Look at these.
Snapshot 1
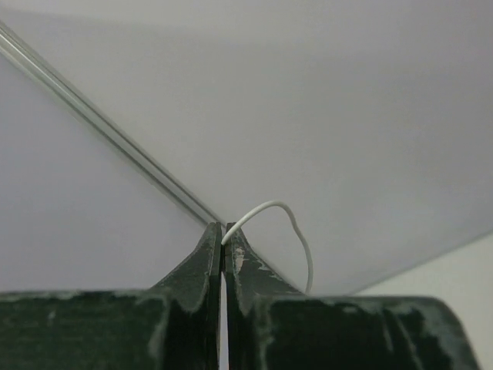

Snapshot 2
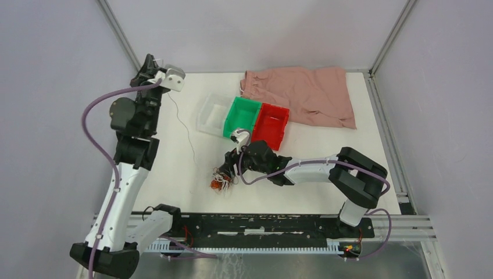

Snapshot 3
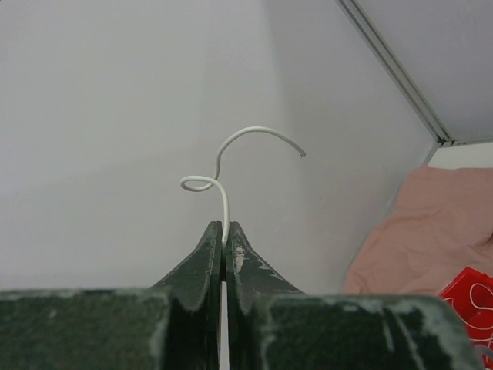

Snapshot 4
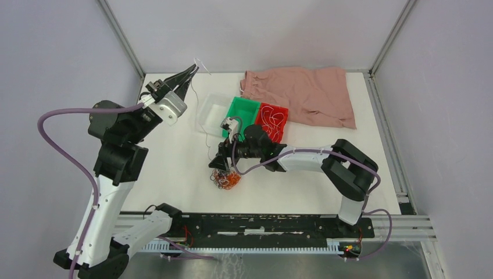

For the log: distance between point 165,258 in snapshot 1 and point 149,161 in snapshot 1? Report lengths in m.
0.19 m
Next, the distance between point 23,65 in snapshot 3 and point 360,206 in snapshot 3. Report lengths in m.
0.82 m
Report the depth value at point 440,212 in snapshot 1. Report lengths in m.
0.62 m
